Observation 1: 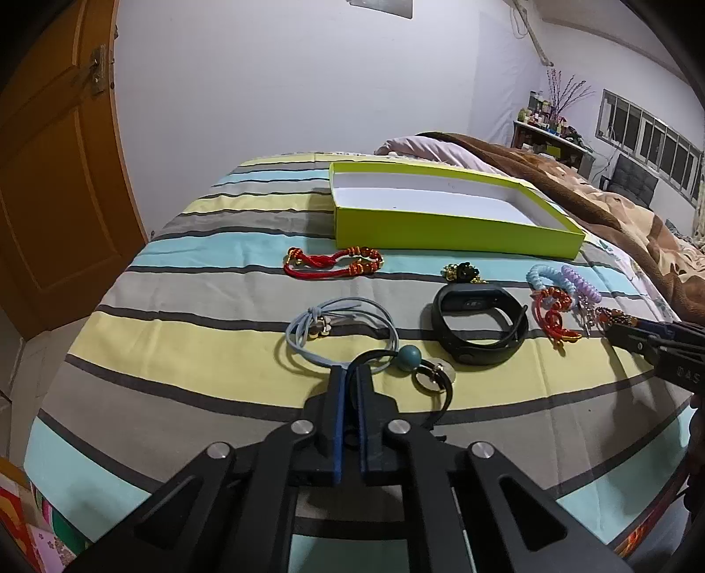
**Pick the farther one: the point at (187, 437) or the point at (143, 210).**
I'd go with the point at (143, 210).

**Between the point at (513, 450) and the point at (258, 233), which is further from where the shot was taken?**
The farther one is the point at (258, 233).

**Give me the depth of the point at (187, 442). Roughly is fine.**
It's roughly 9 centimeters from the lens.

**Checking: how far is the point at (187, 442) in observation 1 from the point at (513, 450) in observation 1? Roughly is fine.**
Straight line: 15 centimeters.

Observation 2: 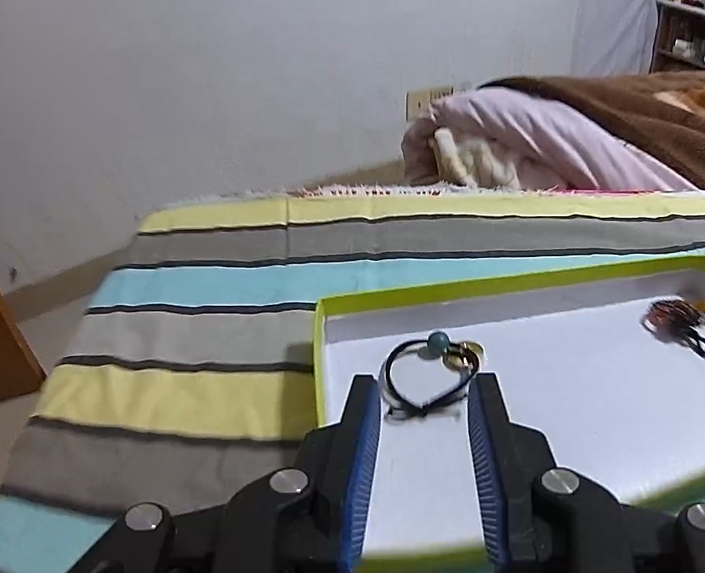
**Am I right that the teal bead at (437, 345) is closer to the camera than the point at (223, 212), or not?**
Yes

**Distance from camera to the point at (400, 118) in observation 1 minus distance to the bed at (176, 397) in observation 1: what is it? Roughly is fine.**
About 115 centimeters further away.

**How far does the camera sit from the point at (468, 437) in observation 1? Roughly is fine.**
I'd estimate 10 centimeters.

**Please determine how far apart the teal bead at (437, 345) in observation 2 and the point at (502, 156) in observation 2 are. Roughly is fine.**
I'd say 45 centimeters.

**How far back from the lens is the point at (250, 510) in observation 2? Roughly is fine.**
Estimated at 7 centimeters.

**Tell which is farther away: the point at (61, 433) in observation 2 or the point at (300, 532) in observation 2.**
The point at (61, 433) in observation 2 is deeper.

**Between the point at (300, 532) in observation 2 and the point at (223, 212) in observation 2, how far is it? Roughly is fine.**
37 centimeters

